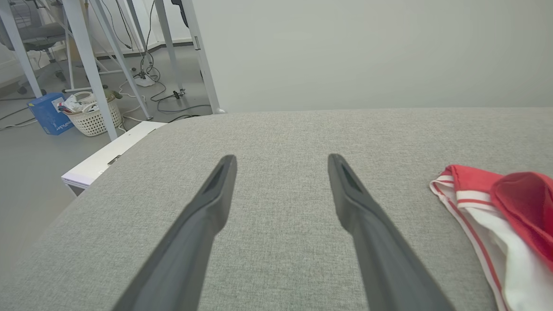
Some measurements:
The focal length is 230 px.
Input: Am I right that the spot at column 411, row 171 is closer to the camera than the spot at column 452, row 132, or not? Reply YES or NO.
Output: YES
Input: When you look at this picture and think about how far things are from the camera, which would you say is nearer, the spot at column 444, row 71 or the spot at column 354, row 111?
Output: Comparing how far the spot at column 444, row 71 and the spot at column 354, row 111 are from the camera, the nearer is the spot at column 354, row 111.
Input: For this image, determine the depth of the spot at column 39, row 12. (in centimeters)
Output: The z-distance from the camera to the spot at column 39, row 12 is 180.3 cm.
